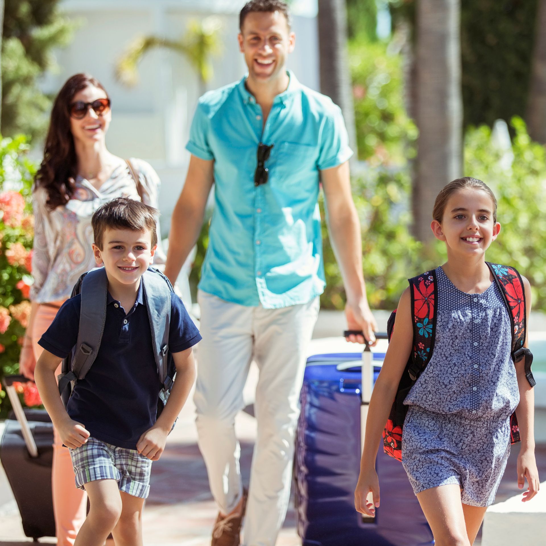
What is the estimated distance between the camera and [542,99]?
22.0 metres

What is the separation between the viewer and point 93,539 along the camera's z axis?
198 inches

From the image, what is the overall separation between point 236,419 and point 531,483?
7301mm

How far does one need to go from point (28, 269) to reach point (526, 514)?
15.6 feet

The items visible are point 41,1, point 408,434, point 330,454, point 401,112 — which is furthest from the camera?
point 401,112

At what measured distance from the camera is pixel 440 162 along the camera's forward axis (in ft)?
59.5

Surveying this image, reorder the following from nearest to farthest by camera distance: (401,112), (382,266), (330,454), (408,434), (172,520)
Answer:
(408,434) → (330,454) → (172,520) → (382,266) → (401,112)

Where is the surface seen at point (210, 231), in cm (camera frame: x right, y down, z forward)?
(-29, -19, 755)

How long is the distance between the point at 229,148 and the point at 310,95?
1.51 ft

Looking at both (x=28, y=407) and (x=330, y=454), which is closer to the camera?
(x=330, y=454)

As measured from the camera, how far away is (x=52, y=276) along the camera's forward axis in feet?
23.3

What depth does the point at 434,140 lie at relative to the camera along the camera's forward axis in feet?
59.9

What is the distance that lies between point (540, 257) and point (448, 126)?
5.90 ft

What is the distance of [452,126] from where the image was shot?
18.4 metres

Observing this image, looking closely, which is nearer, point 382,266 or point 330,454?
point 330,454

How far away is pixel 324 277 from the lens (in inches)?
299

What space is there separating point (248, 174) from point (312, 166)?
32 cm

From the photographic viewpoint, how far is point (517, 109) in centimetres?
4194

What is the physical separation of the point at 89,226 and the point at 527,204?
11.6 meters

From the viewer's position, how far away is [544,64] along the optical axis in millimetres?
21922

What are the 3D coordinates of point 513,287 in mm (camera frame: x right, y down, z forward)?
(792, 47, 5434)

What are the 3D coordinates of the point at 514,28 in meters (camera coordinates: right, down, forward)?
(5.93, -6.01, 40.62)

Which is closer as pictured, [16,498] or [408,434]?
[408,434]
